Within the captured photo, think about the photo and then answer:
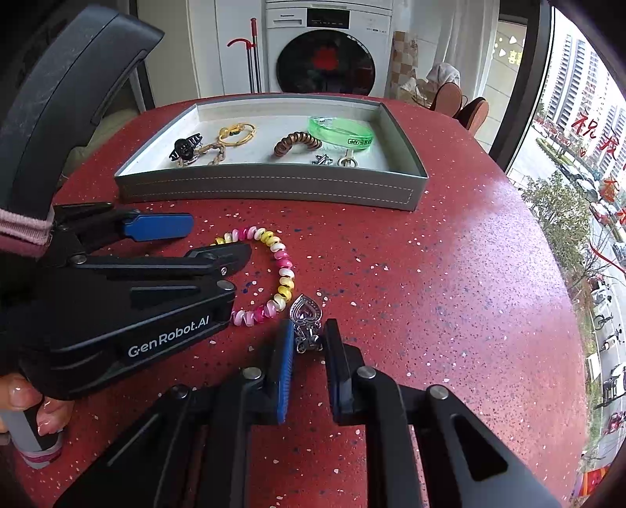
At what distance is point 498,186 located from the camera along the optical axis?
0.759ft

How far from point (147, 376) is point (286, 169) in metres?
0.168

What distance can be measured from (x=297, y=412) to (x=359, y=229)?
0.428 ft

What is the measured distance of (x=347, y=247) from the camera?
0.166 metres

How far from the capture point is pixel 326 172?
16.6cm

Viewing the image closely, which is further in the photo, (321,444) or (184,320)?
(321,444)

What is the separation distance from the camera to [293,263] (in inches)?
6.19

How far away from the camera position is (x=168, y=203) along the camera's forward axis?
0.194 m

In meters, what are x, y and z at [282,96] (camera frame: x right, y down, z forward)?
(-0.035, -0.245, 0.284)

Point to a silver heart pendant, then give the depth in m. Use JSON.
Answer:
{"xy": [306, 317], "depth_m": 0.131}

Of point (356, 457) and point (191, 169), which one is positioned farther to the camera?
point (191, 169)

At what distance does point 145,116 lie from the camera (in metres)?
0.391

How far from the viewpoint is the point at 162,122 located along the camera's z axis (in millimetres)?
340

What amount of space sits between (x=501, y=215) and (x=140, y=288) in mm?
308

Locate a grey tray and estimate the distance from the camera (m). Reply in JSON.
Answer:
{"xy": [270, 188], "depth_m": 0.182}

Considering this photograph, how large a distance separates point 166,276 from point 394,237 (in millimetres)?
153

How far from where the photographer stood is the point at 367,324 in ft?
0.439

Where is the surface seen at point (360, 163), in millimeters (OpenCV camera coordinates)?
(54, -103, 222)

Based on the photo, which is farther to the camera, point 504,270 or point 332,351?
point 504,270
